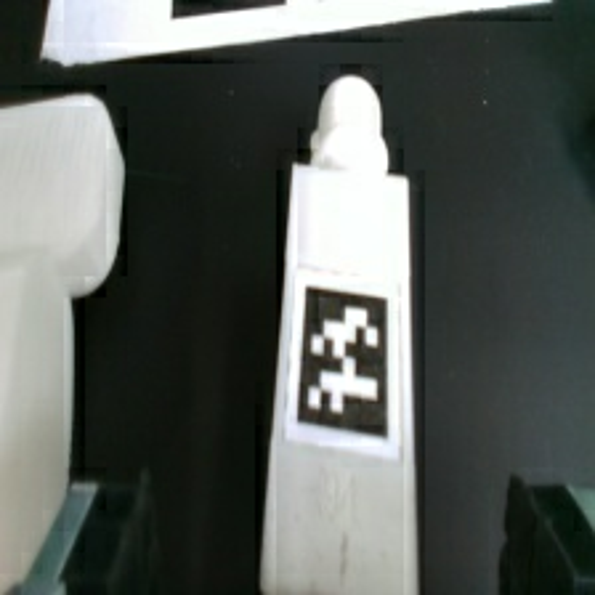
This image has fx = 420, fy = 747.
As for the surface at (439, 86) and the surface at (144, 375), the farther away is the surface at (439, 86).
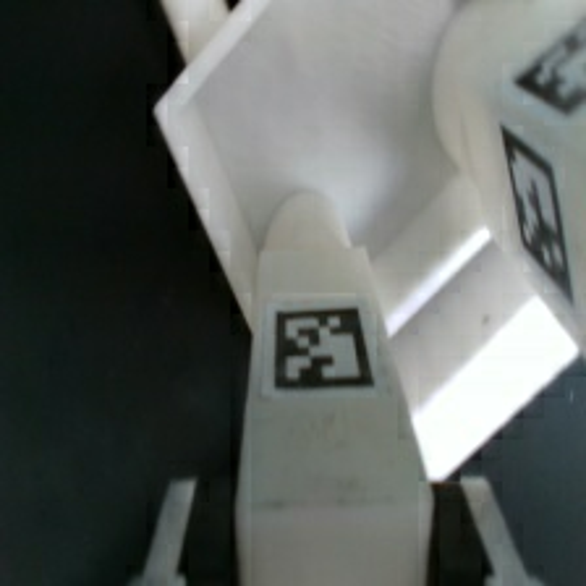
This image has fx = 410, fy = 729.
As for the surface at (166, 69) and the surface at (482, 95), the farther away is the surface at (166, 69).
